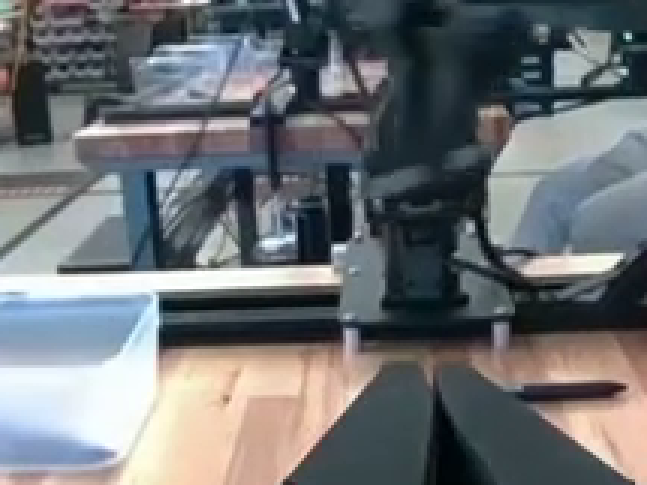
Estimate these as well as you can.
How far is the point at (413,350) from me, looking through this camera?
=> About 0.7 m.
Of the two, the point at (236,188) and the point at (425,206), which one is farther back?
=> The point at (236,188).
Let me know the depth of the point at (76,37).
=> About 4.7 m.
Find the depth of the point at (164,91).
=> About 2.0 m.
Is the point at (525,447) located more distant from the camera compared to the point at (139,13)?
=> No.
